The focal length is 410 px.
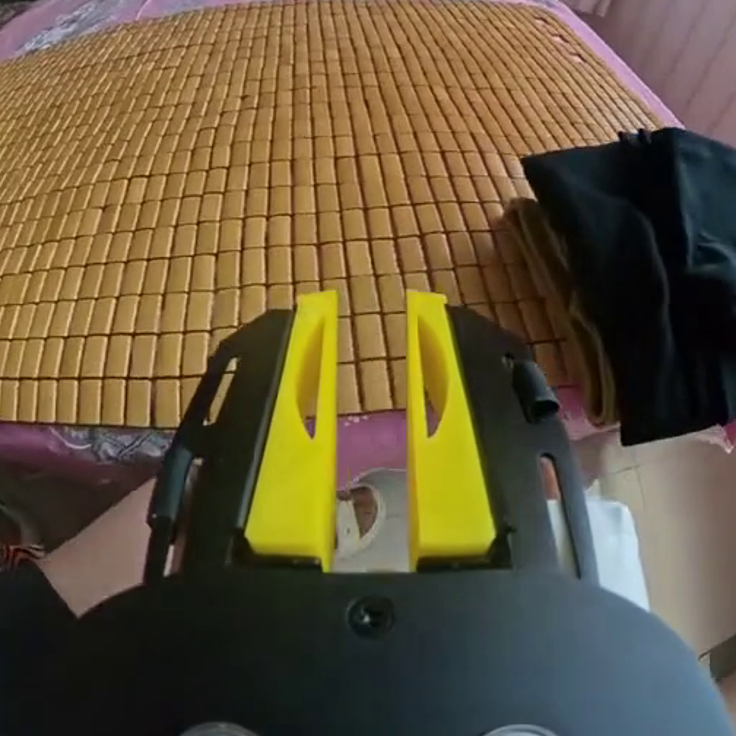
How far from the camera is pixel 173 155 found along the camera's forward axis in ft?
1.409

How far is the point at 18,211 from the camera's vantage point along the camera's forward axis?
0.390 metres

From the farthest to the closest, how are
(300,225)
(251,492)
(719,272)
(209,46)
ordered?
(209,46) > (300,225) > (719,272) > (251,492)

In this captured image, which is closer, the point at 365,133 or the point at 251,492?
the point at 251,492

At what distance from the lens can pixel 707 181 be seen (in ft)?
0.998

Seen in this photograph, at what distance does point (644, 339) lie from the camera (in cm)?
27.7

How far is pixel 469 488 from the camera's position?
0.070 metres

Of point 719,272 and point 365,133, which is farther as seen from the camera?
point 365,133

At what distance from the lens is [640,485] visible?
917 millimetres

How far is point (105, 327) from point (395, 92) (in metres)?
0.483

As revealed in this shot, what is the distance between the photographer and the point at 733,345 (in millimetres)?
266

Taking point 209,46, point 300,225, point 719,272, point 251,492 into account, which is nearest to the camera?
point 251,492

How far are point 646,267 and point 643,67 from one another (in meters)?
1.544

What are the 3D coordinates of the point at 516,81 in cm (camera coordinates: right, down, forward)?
(24.8, -45.6, 53.3)

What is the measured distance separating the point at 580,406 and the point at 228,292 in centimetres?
33.9

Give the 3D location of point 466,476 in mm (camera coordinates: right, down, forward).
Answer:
(17, 20, 72)

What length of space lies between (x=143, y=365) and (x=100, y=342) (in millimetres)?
57

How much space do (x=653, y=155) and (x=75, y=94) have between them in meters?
0.865

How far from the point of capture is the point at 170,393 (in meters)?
0.324

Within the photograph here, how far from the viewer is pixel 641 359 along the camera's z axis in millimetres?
277

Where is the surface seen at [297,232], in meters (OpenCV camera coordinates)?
(-0.071, -0.133, 0.389)

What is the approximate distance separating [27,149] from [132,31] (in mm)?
404

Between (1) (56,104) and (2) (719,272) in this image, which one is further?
(1) (56,104)
